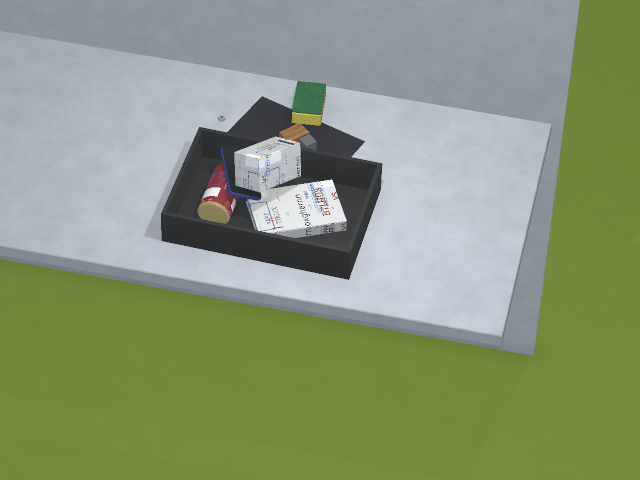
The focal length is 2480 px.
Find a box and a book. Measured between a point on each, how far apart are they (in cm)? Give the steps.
Box: at (267, 164), depth: about 483.5 cm
Book: at (298, 210), depth: about 491.0 cm
Offset in the image plane: about 10.7 cm
Depth offset = 491.0 - 483.5 = 7.5 cm
Distance = sqrt(offset in the image plane^2 + depth offset^2) = sqrt(10.7^2 + 7.5^2) = 13.1 cm
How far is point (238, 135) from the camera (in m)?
4.989
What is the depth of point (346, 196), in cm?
497.7
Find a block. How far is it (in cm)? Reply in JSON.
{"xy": [294, 132], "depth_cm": 507.7}
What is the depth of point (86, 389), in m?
5.851
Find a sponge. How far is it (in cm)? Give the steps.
Location: (308, 103)
Opposite edges: (294, 101), (323, 104)
Span in the image = sqrt((323 - 294)^2 + (104 - 101)^2) = 29 px
Physical span: about 6.2 cm
Depth = focal length * physical span / span in the image = 2480 * 6.2 / 29 = 530.2 cm
